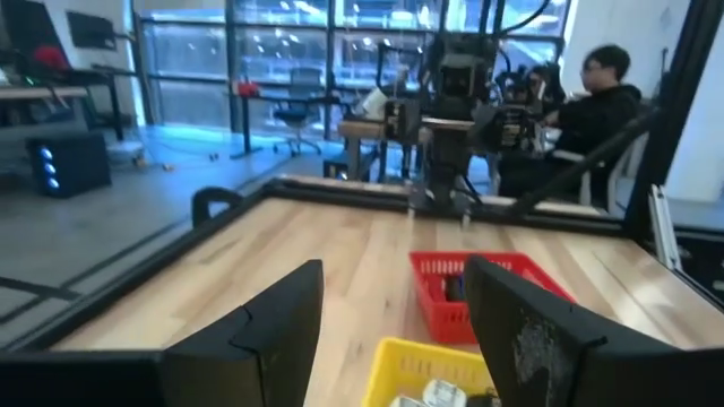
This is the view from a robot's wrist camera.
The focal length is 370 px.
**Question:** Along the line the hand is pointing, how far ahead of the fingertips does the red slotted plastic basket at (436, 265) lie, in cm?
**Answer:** 30.6

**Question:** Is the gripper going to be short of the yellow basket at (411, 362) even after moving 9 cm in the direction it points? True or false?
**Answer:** true

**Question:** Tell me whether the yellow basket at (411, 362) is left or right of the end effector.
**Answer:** right

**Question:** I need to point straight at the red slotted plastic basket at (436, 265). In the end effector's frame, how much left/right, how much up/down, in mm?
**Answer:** right by 77; down by 167

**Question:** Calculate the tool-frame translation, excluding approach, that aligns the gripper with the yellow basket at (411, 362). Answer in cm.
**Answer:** right by 2.6; down by 15.9

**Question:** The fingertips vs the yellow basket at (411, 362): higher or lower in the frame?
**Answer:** higher

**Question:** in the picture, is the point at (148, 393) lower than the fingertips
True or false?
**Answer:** true

